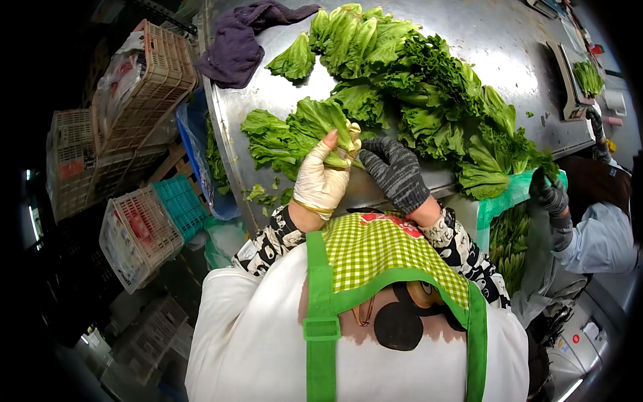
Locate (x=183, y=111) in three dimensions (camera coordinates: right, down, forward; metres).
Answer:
(-0.705, -0.431, 0.702)

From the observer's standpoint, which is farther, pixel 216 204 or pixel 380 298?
pixel 216 204

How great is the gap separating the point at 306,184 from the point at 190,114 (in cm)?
89.0

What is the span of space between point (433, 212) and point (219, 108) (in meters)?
0.48

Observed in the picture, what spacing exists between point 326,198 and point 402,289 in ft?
0.52

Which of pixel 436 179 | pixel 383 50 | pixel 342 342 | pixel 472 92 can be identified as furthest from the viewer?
pixel 436 179

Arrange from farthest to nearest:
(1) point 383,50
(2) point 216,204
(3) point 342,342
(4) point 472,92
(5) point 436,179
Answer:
(2) point 216,204
(5) point 436,179
(1) point 383,50
(4) point 472,92
(3) point 342,342

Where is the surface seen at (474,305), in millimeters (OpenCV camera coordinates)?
(156, 113, 166)

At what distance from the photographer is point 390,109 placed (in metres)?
0.39

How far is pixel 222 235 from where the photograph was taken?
0.94 metres

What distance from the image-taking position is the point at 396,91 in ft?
0.95

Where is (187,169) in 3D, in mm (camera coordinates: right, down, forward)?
(-960, -223, 1094)

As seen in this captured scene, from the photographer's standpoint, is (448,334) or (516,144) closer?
(448,334)

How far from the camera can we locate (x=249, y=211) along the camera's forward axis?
0.45 meters

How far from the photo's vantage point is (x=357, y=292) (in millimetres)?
175

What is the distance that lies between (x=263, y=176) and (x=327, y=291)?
318mm

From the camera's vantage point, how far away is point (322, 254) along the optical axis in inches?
9.09

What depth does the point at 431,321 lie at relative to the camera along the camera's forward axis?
163 mm

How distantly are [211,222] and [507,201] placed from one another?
1224 mm

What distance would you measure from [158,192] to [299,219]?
1108 mm

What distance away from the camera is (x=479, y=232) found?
35.0 cm

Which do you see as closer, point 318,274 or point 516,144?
point 318,274

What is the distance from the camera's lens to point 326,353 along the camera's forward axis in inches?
5.17
